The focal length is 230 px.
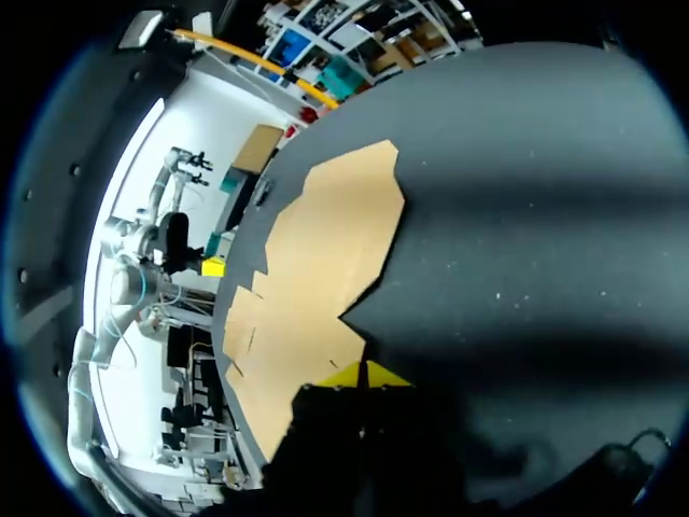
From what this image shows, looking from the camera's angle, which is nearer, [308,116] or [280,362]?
[280,362]

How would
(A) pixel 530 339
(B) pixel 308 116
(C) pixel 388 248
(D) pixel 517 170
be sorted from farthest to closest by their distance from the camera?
(B) pixel 308 116 > (C) pixel 388 248 > (D) pixel 517 170 > (A) pixel 530 339

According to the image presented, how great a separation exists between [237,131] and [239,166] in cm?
223.8

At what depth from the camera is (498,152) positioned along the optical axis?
0.401ft

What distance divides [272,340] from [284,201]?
0.263 meters

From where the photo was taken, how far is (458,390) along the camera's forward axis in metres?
0.104

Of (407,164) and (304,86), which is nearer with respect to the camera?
(407,164)

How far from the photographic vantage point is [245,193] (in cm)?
115.5

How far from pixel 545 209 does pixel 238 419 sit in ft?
1.632

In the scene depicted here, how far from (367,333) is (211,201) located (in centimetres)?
320.8

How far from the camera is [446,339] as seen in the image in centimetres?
12.0

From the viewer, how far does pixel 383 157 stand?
210 millimetres

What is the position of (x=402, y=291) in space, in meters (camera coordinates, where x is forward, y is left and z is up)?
(0.153, -0.029, -0.010)

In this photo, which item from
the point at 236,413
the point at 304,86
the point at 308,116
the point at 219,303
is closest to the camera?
the point at 236,413

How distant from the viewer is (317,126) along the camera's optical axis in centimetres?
45.7

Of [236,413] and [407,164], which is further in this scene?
[236,413]

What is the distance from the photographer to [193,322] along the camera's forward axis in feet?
4.874

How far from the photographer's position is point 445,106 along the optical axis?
0.173 meters

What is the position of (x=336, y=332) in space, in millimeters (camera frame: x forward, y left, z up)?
(184, 20, -47)

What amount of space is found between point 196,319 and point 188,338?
25.0cm

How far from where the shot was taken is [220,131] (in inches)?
88.21

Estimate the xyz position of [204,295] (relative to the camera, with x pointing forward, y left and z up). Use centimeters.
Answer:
(246.4, 207.2, -25.6)

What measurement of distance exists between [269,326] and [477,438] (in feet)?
0.888
